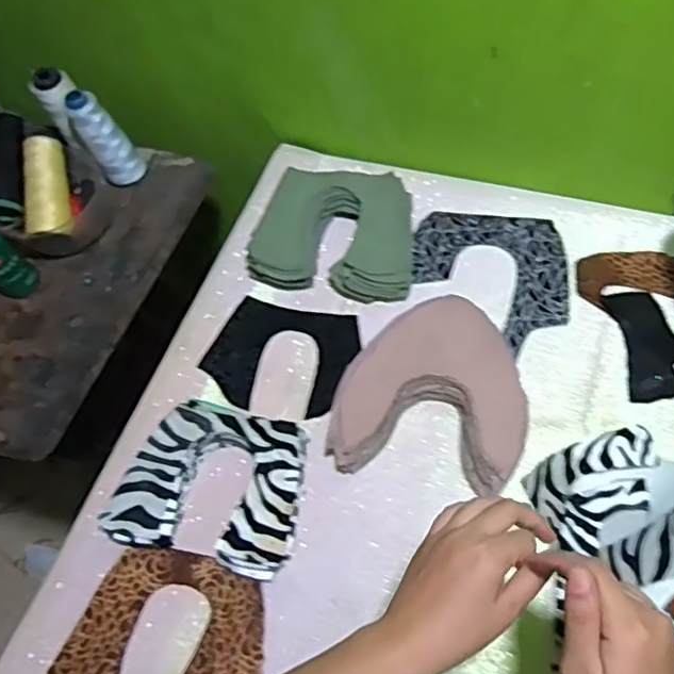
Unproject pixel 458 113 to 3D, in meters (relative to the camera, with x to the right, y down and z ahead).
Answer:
(0.129, -0.225, 0.662)

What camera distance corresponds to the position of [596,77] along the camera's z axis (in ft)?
1.826

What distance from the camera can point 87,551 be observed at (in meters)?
0.621

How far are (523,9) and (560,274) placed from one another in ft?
0.815

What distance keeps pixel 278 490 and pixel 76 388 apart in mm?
272

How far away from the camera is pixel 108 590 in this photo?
60.4 centimetres

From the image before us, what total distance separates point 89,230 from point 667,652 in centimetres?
72.0

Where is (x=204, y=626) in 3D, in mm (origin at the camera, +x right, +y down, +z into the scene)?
(-102, 244, 579)

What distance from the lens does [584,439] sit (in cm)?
56.5

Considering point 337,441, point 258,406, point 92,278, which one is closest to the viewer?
point 337,441

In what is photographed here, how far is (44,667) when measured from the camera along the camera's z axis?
1.949ft

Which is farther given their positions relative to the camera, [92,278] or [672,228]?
[92,278]

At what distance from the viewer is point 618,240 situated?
2.124 ft

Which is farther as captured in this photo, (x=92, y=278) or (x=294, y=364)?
(x=92, y=278)

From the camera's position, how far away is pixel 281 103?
782 mm

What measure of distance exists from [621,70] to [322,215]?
33.5 centimetres

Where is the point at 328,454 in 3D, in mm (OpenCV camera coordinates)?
(-1, 110, 623)

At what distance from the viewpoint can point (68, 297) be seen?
79.2cm

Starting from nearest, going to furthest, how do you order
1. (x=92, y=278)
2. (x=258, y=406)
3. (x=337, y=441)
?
(x=337, y=441) → (x=258, y=406) → (x=92, y=278)

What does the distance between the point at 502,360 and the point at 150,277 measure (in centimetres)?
41.3

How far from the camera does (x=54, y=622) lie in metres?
0.604

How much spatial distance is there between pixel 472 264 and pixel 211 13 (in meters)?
0.361
